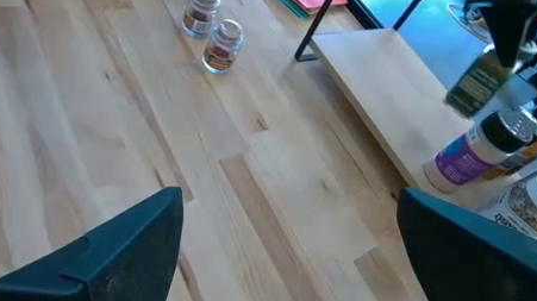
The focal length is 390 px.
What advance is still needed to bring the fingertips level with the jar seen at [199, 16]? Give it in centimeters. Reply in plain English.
Projected onto the approach axis, the distance from the fingertips to the jar seen at [199, 16] comes to 44.1 cm.
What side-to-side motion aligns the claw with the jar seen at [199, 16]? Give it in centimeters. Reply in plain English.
With respect to the gripper tips, the lateral displacement of the jar seen at [199, 16] is 8.6 cm to the left.
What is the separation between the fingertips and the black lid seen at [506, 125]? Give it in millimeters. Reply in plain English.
Measured from the fingertips, the black lid seen at [506, 125] is 370 mm away.
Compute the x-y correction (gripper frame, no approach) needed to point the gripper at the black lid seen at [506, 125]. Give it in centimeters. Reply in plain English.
To center the black lid seen at [506, 125] on the tool axis, the gripper moves 24.2 cm to the right and 6.9 cm down.
